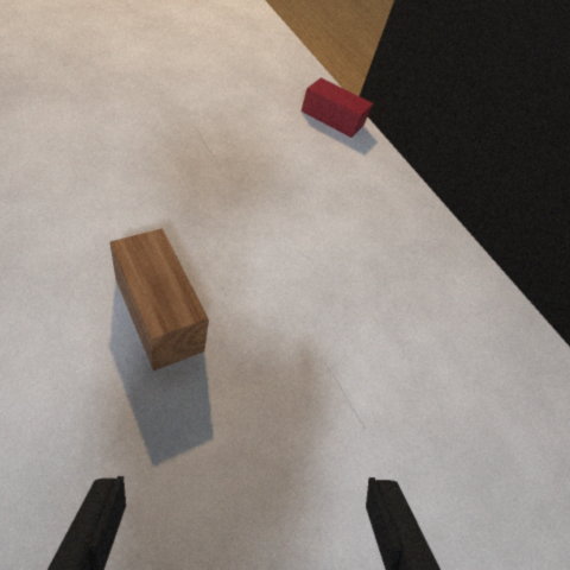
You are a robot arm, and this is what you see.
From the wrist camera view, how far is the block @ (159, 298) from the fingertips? 4.9 inches
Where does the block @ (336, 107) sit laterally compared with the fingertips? right by 3.1 inches
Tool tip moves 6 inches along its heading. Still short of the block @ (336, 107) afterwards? yes
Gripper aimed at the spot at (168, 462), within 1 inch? no
